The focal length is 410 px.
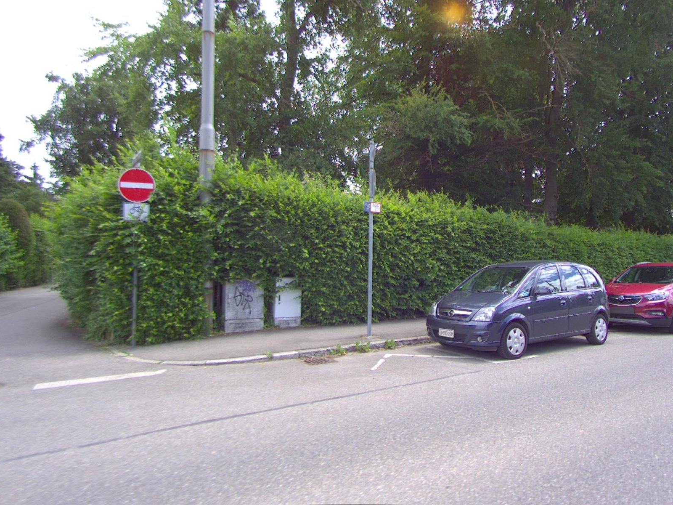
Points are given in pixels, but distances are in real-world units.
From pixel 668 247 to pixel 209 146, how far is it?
19.2 m

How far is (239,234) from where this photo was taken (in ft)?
27.6

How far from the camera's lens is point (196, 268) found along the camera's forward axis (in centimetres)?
812

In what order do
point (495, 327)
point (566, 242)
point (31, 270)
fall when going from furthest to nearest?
point (31, 270) > point (566, 242) > point (495, 327)

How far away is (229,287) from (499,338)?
514 centimetres

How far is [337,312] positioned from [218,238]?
3086 millimetres

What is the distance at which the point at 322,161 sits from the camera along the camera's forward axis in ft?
48.4

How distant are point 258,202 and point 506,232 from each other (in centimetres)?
747

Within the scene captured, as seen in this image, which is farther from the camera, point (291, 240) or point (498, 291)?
point (291, 240)

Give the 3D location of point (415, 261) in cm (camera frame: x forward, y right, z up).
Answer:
(1026, 199, -22)

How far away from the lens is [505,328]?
6.62m

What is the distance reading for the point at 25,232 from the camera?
18.2m

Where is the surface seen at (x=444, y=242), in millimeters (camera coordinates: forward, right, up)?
(10701, 2835, 255)

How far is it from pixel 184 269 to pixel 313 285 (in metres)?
2.63

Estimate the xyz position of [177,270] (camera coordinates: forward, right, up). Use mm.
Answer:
(7893, -2955, -325)

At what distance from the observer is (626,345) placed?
7305mm

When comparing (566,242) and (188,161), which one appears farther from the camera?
(566,242)

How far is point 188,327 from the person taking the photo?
800cm

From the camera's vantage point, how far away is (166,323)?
780 cm

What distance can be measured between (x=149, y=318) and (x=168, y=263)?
100 centimetres

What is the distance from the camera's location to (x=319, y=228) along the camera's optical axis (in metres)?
9.12

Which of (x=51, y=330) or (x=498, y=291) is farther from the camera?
(x=51, y=330)

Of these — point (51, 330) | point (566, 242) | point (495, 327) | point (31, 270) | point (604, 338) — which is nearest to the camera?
point (495, 327)
